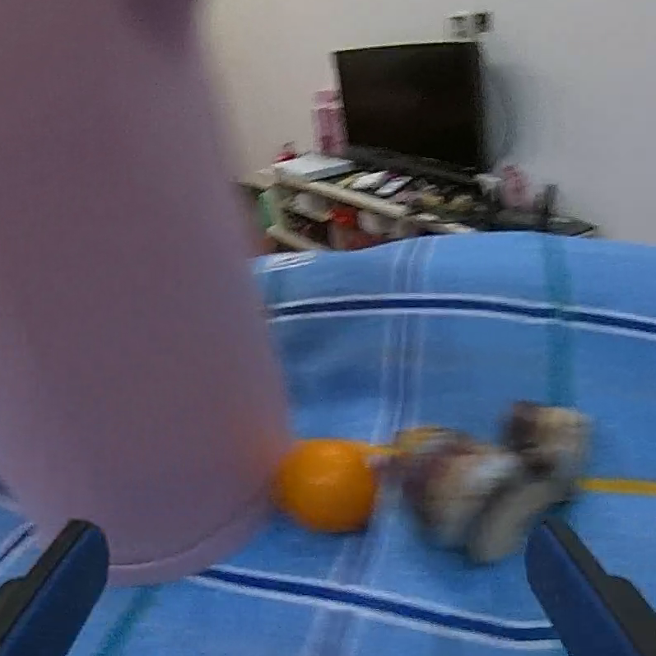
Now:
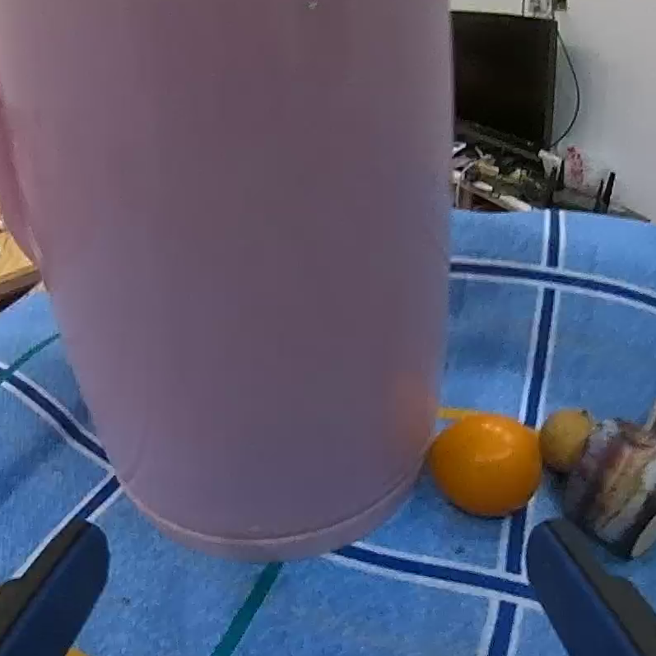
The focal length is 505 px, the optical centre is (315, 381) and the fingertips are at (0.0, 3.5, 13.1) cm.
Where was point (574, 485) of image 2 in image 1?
[409, 497]
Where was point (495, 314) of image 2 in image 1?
[352, 346]
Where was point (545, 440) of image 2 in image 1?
[396, 458]
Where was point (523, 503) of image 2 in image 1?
[363, 518]
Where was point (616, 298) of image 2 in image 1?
[475, 312]
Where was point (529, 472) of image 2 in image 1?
[362, 490]
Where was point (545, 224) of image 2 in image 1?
[403, 252]
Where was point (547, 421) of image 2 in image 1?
[398, 440]
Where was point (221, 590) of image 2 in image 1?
[104, 609]
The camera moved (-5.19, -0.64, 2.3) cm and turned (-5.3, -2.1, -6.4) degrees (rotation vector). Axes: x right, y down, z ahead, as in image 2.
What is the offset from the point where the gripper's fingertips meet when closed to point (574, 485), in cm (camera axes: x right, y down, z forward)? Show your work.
In image 1: (409, 497)
Lens distortion: too large to triangulate
Depth by eye ≈ 15.3 cm
Right of the camera ≈ 8.8 cm
Down from the camera ≈ 3.5 cm
Offset = (right, down, depth) - fingertips = (8.8, 3.5, 15.3) - (0.0, 3.5, 13.1) = (8.8, 0.0, 2.2) cm
Between the fingers? no
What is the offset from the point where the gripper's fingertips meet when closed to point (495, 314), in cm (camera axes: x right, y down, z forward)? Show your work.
In image 1: (352, 346)
Lens distortion: too large to triangulate
Depth by eye ≈ 22.6 cm
Right of the camera ≈ 8.5 cm
Down from the camera ≈ -3.1 cm
Offset = (right, down, depth) - fingertips = (8.5, -3.1, 22.6) - (0.0, 3.5, 13.1) = (8.5, -6.6, 9.5) cm
Between the fingers? no
